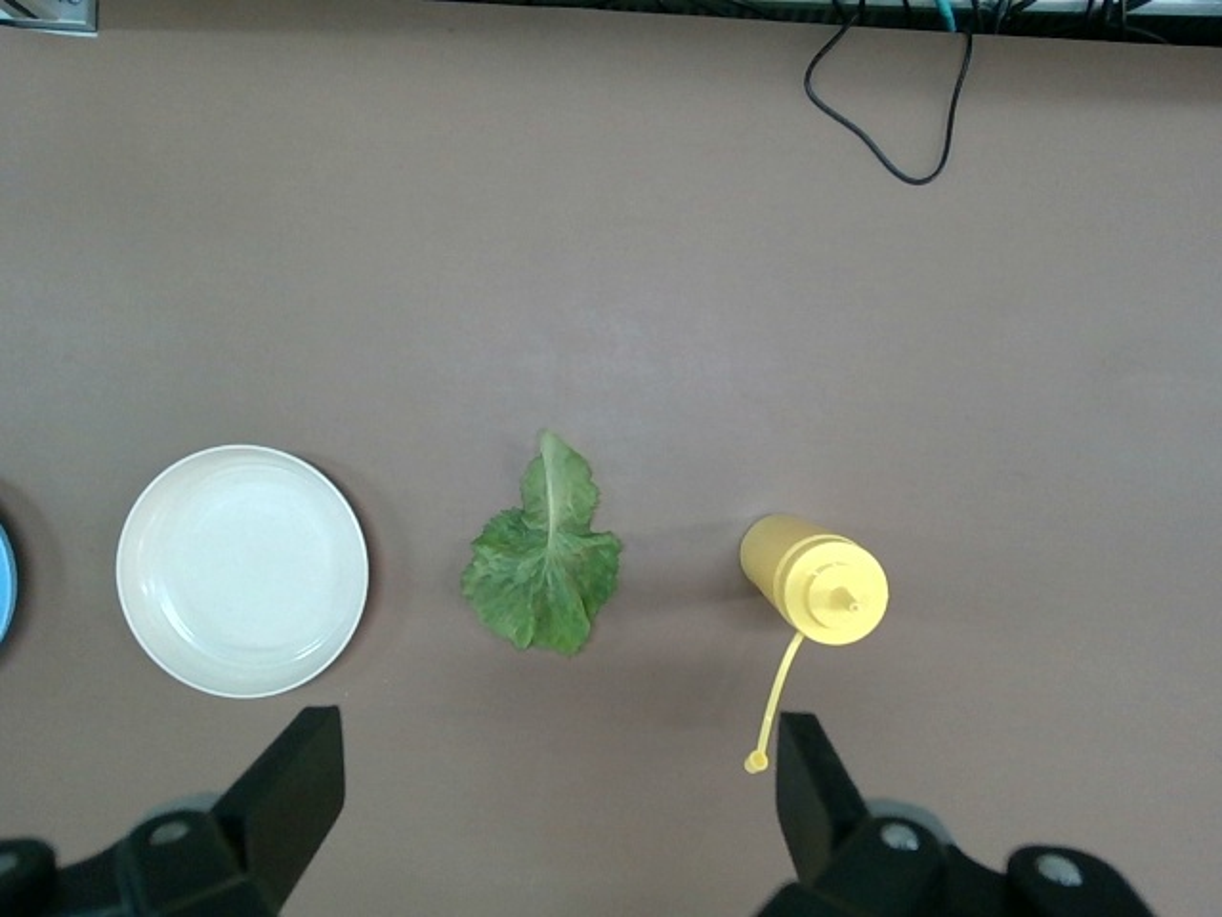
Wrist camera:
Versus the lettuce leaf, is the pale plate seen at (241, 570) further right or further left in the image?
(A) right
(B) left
(B)

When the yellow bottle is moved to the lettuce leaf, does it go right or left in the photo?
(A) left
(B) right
(A)

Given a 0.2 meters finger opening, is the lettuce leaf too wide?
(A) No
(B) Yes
(A)

